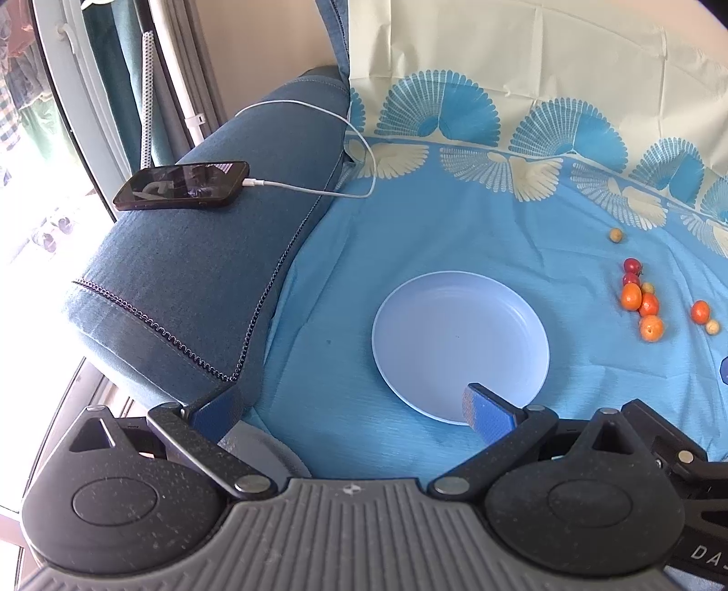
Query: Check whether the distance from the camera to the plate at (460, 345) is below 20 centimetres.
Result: no
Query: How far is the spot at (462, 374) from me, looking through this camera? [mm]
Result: 340 millimetres
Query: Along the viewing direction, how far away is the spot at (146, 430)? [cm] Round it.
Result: 8 centimetres
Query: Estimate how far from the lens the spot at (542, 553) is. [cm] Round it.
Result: 4 centimetres
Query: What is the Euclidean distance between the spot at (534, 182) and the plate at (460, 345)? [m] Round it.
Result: 0.41 metres
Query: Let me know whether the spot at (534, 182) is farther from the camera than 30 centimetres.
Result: yes
